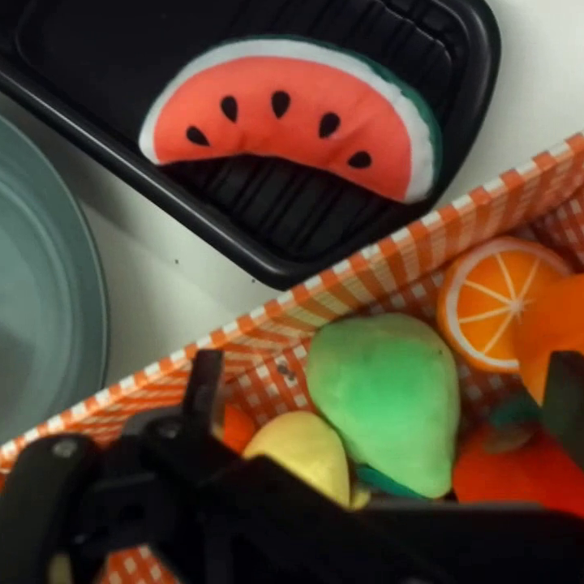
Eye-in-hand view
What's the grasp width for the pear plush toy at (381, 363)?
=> 6 centimetres.
